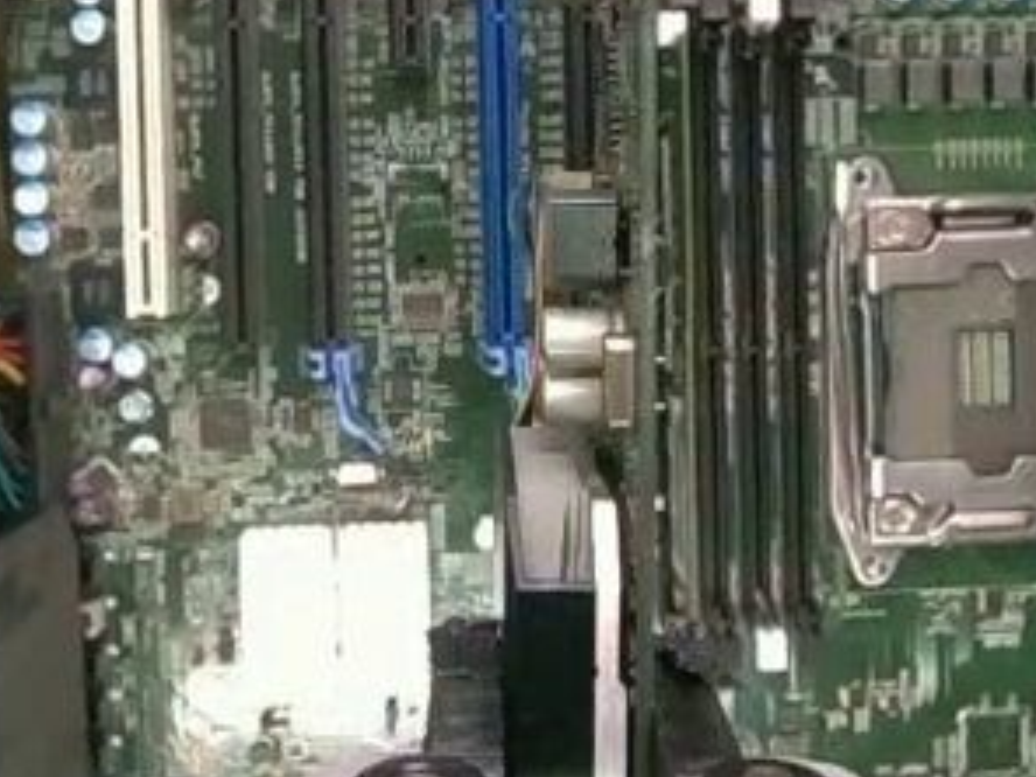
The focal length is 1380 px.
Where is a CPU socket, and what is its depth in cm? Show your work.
Position in the image: (978, 309)
Opposite edges: (978, 197), (989, 540)
Apparent size = √((989 - 978)² + (540 - 197)²) = 343 px
Actual size ≈ 8.2 cm
Depth = focal length × actual size / apparent size = 1380 × 8.2 / 343 = 33.0 cm
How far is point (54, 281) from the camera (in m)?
0.324
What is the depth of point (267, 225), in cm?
32.5
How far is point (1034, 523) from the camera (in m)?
0.330
